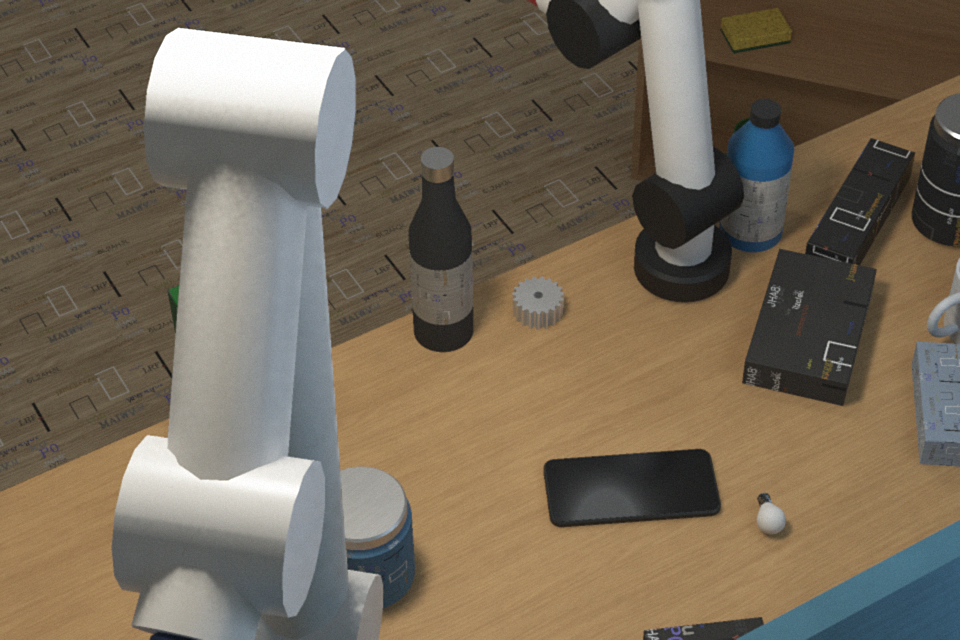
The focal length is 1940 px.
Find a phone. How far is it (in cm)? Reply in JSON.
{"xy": [631, 487], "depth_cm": 178.8}
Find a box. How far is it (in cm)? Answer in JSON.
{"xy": [809, 327], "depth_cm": 188.7}
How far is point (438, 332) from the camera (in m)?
1.895
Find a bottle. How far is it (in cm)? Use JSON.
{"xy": [760, 179], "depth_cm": 193.1}
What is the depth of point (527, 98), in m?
3.569
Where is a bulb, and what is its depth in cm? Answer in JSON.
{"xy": [769, 515], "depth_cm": 174.3}
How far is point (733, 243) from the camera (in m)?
2.007
